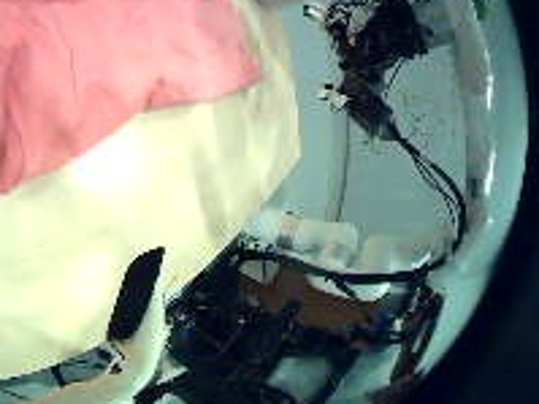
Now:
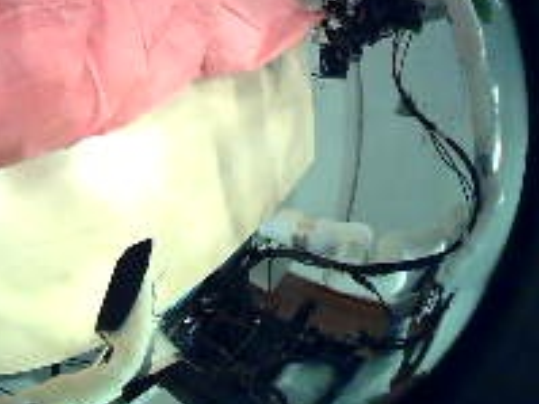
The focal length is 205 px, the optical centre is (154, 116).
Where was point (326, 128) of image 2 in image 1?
[314, 122]
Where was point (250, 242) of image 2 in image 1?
[236, 242]
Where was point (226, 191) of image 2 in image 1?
[204, 199]
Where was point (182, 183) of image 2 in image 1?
[157, 196]
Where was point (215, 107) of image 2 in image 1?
[187, 121]
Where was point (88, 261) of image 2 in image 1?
[72, 272]
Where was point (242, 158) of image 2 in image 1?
[219, 166]
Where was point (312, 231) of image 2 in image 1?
[296, 232]
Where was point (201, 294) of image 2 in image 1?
[193, 292]
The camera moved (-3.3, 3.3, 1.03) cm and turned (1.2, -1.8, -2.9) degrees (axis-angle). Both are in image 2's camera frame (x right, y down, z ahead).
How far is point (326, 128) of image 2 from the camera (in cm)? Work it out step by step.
Same point in image 1: (314, 122)
Lens distortion: too large to triangulate
Depth by eye ≈ 93.2 cm
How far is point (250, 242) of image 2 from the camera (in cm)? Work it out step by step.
Same point in image 1: (236, 242)
Lens distortion: too large to triangulate
Depth by eye ≈ 48.9 cm
